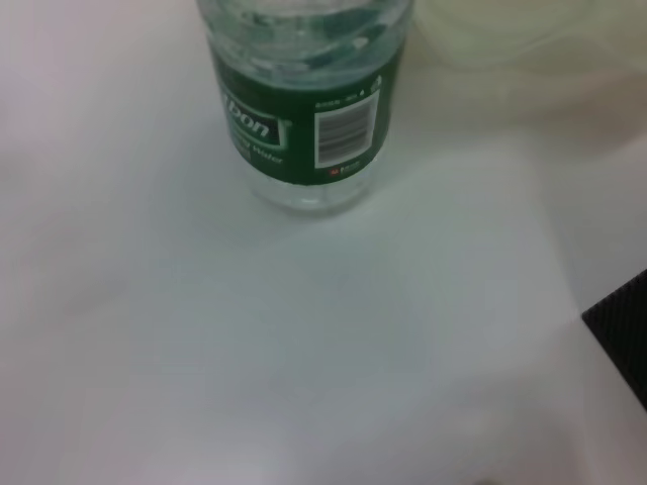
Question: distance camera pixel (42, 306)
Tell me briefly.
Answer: About 22.2 cm from the camera.

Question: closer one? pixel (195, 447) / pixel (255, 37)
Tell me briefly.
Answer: pixel (255, 37)

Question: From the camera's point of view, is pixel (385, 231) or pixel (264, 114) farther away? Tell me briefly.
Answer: Farther: pixel (385, 231)

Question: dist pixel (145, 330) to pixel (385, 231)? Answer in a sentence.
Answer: They're about 9.6 cm apart.

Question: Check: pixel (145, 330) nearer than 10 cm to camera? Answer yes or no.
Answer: No

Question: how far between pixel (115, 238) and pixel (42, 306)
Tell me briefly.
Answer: Just about 3.5 cm.

